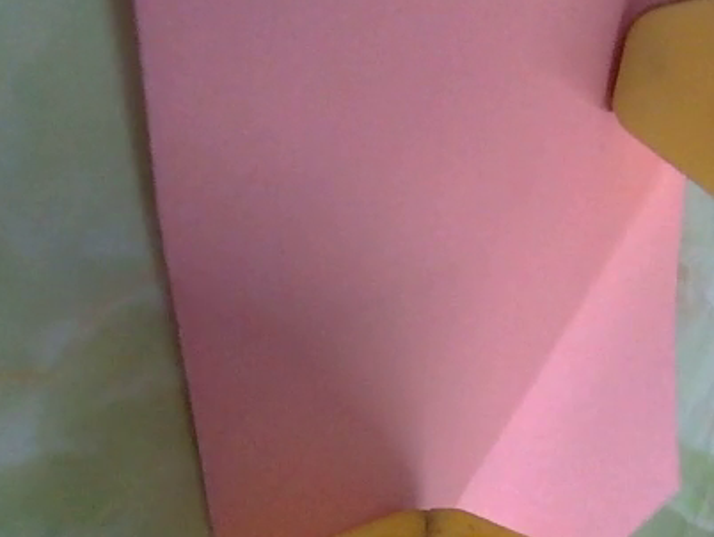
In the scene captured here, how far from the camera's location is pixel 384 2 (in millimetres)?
63

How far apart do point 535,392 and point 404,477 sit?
0.095ft

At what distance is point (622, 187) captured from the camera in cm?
10.5

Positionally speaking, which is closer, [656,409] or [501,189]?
[501,189]

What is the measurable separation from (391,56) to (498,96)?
0.058ft

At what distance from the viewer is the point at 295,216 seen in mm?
63

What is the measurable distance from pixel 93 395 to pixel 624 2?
0.258 ft

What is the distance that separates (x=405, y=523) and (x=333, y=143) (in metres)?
0.047

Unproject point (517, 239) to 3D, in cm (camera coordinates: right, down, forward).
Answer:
(2.1, -0.4, 8.9)

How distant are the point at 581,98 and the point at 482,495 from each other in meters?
0.059

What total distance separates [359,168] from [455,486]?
0.052m

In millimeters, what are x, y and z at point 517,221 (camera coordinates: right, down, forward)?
(21, -6, 88)

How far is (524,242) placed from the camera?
9.1cm

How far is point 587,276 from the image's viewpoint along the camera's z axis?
105 mm

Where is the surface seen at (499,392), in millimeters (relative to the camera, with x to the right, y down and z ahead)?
(21, 18, 98)

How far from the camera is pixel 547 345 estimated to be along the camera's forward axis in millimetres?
104

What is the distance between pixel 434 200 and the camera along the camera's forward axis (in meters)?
0.076

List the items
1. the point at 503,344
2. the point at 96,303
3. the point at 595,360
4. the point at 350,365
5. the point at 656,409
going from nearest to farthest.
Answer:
the point at 96,303 → the point at 350,365 → the point at 503,344 → the point at 595,360 → the point at 656,409

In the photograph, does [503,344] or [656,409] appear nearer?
[503,344]

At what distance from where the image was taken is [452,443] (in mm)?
93

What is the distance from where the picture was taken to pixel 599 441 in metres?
0.131

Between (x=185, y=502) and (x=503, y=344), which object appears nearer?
(x=185, y=502)

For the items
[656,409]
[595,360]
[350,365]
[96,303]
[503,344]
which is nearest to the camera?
[96,303]
